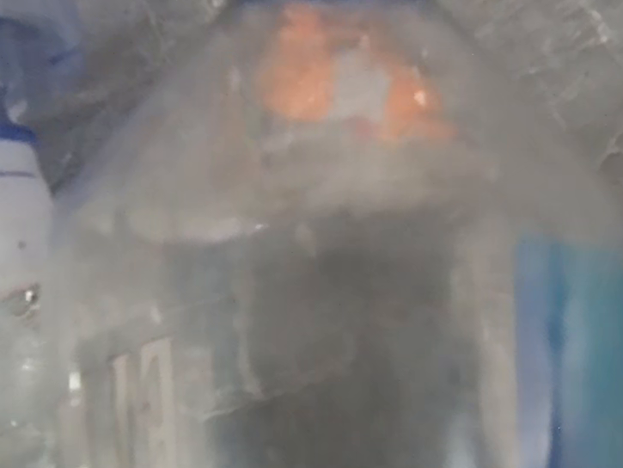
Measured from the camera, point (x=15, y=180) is 0.084 meters away.
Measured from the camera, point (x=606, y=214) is 0.108 meters away.
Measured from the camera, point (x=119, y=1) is 0.112 meters away.
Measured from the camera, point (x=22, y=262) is 0.084 meters away.
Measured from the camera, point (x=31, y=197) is 0.087 meters away.
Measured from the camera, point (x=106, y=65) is 0.113 meters away.
